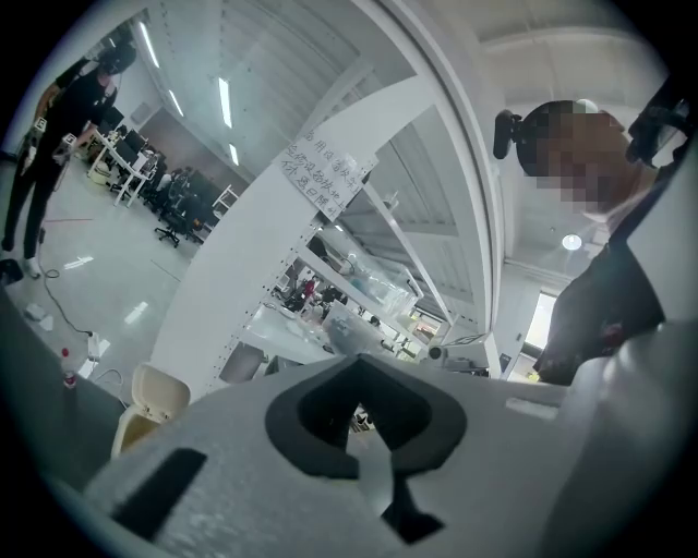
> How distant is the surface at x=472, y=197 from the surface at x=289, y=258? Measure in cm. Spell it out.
One hundred fifty-six centimetres.
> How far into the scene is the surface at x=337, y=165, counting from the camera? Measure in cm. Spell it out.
Fifty-three centimetres.
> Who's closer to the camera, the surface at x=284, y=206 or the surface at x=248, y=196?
The surface at x=248, y=196.
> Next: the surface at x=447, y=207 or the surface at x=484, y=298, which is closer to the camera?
The surface at x=447, y=207.
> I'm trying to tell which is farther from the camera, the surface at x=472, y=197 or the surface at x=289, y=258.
The surface at x=472, y=197.
